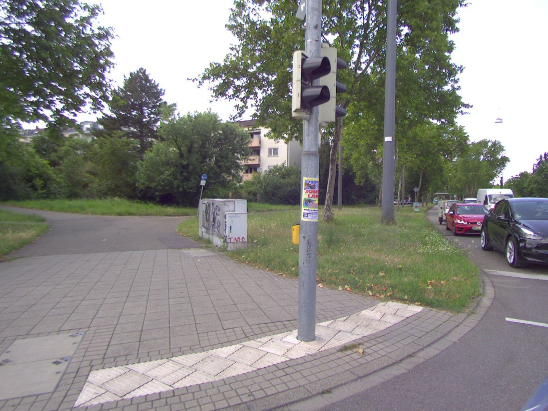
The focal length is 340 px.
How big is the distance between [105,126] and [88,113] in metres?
29.4

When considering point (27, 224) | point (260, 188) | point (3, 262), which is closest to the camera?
point (3, 262)

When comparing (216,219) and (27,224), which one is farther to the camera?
(27,224)

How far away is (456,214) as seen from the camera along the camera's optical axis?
50.9 feet

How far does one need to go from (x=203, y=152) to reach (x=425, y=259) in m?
24.6

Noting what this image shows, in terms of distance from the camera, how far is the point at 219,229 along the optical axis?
10306mm

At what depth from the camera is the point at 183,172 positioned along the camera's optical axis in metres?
27.9

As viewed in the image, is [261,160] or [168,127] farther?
[261,160]

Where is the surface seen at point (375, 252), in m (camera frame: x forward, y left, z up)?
(8.20, -2.49, -1.10)

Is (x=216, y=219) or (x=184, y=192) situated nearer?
(x=216, y=219)

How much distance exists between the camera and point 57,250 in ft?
32.4

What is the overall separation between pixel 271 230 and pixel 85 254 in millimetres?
6430

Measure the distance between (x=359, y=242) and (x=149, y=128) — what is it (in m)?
36.1

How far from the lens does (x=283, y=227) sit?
14.9m

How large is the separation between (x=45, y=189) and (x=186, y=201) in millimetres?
19292

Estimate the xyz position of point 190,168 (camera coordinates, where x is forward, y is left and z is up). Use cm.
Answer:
(2773, 671, 287)

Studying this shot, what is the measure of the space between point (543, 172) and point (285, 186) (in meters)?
69.0

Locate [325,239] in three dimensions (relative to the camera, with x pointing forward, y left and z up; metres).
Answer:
(9.55, -1.46, -0.92)

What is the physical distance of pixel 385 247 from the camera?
8.45 meters

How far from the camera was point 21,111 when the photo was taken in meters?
11.9

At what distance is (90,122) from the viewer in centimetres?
8192

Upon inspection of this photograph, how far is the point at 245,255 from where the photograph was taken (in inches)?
328

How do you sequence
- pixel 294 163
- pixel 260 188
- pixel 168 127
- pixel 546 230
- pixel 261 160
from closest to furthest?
pixel 546 230 < pixel 168 127 < pixel 260 188 < pixel 294 163 < pixel 261 160
